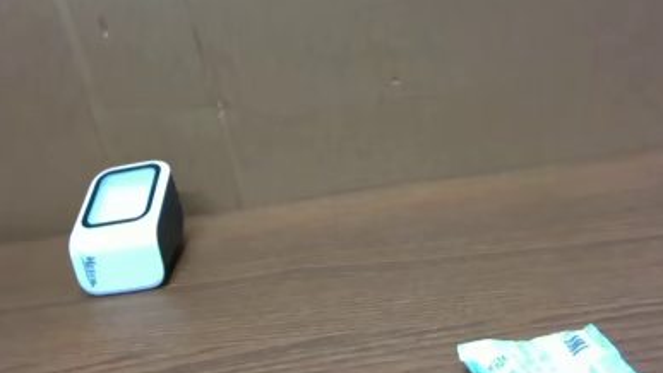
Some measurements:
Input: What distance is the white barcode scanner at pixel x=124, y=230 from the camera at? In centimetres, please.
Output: 50.4 centimetres
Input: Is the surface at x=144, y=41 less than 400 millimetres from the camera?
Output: no
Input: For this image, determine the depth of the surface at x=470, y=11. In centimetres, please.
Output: 57.1 centimetres
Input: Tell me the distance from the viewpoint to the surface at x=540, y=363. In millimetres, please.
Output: 315 millimetres
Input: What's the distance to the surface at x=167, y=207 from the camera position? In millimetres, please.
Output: 543 millimetres
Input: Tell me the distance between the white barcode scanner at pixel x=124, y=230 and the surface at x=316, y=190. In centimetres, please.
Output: 23.1 centimetres
